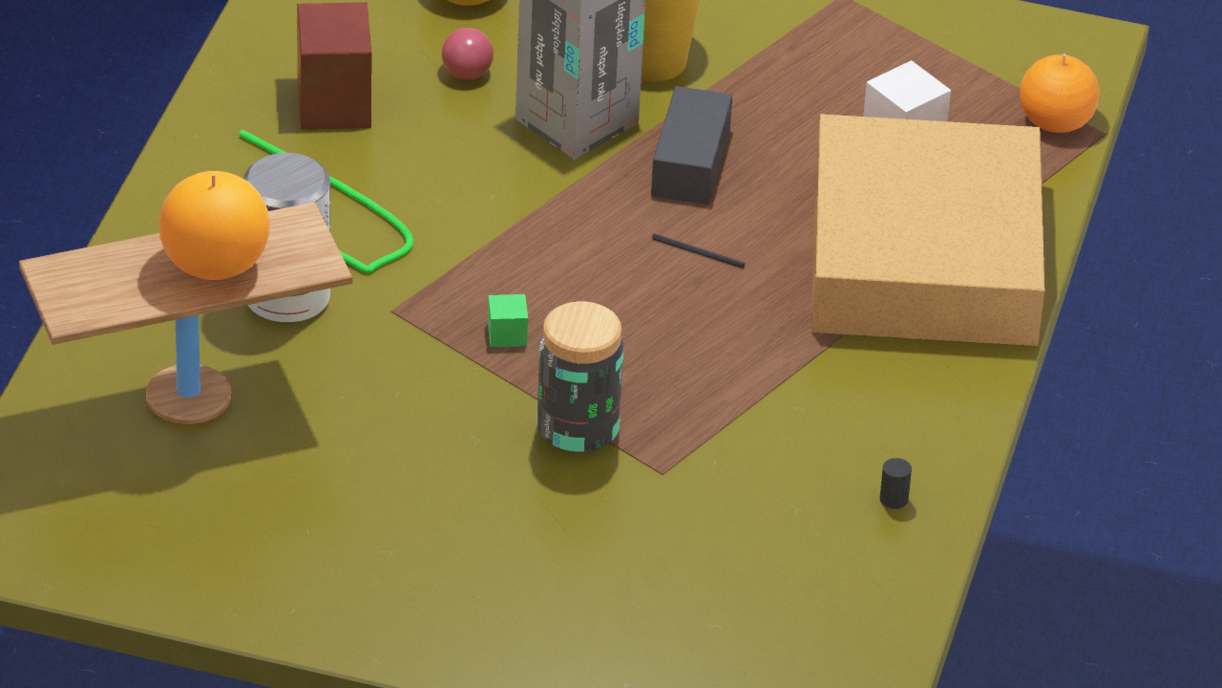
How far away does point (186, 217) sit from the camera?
356.5 centimetres

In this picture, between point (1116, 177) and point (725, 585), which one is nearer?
point (725, 585)

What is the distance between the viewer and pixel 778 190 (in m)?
3.919

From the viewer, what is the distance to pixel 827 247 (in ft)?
12.393

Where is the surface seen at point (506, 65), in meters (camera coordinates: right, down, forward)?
(-0.086, -0.229, 4.031)

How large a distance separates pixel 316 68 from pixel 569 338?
0.426 m

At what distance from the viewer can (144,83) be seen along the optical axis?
517.0 cm

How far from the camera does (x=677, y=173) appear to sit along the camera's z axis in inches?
153.00

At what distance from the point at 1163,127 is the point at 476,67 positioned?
4.520 ft

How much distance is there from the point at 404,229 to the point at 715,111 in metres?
0.275

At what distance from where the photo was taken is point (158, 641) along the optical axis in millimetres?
3514

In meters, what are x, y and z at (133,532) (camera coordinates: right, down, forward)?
(-0.350, 0.138, 3.589)

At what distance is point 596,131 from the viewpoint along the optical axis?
155.17 inches

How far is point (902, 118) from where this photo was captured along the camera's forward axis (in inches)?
154.81

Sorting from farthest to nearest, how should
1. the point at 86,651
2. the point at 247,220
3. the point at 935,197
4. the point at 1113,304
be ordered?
the point at 1113,304 → the point at 86,651 → the point at 935,197 → the point at 247,220

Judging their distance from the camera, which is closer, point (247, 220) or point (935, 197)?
point (247, 220)

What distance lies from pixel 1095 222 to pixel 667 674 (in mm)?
1663
